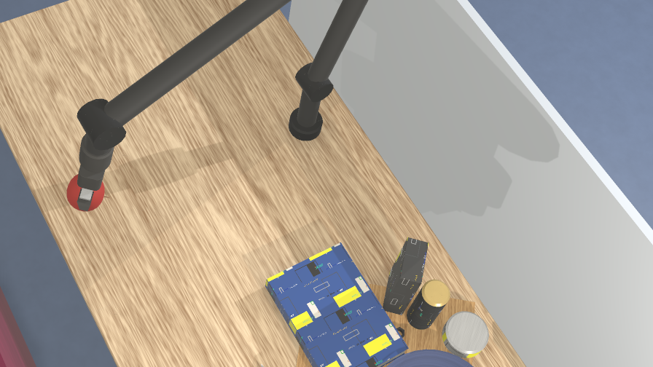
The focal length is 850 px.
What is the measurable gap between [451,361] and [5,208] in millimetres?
1516

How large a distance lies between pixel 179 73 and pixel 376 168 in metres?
0.62

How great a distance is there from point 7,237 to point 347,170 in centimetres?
119.0

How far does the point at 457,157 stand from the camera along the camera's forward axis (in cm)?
194.9

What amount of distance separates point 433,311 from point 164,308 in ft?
1.65

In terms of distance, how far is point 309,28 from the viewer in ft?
7.78

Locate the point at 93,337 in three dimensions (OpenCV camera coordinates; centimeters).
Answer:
(-64.6, 42.7, 235.0)

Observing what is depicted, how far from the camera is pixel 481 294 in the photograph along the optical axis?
2118 millimetres

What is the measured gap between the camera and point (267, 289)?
1.64 m

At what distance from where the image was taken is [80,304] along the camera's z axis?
7.845 feet

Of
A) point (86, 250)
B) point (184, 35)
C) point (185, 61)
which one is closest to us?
point (185, 61)

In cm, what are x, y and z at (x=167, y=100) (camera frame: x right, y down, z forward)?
(-34.1, -17.7, 181.7)

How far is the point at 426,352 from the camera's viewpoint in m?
1.58

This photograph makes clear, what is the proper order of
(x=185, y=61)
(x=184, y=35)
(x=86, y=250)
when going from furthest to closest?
(x=184, y=35) > (x=86, y=250) > (x=185, y=61)

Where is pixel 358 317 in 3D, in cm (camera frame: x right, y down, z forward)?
(6.0, 25.4, 159.8)

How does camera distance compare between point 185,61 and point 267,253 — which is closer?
point 185,61

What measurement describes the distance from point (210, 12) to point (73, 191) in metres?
0.63

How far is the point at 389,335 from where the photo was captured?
5.216 feet

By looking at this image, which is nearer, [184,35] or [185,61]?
[185,61]

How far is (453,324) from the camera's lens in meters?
1.62

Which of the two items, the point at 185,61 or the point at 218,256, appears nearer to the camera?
the point at 185,61

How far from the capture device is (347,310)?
160.2 centimetres

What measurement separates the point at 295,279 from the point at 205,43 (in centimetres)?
52.6
